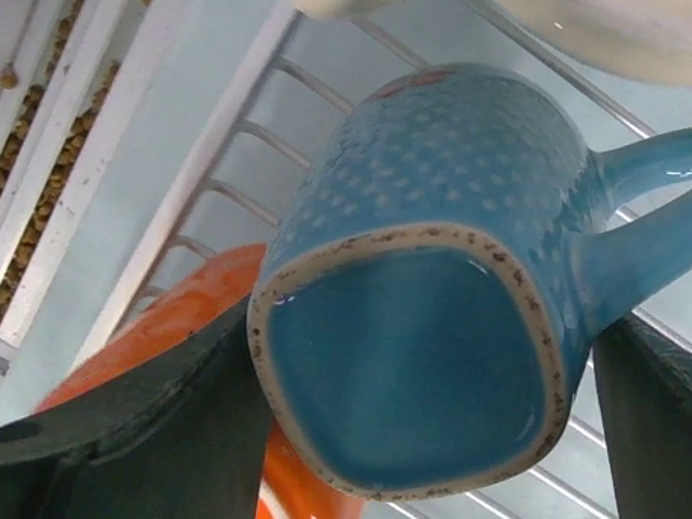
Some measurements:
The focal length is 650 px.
Point (517,59) from point (156,94), distance, in meters?
Estimated: 0.138 m.
I need to know which of point (517,59) and point (385,164) is farther from the camera.
That's point (517,59).
How far from the camera would you say point (557,460) is, in meters?
Approximately 0.279 m.
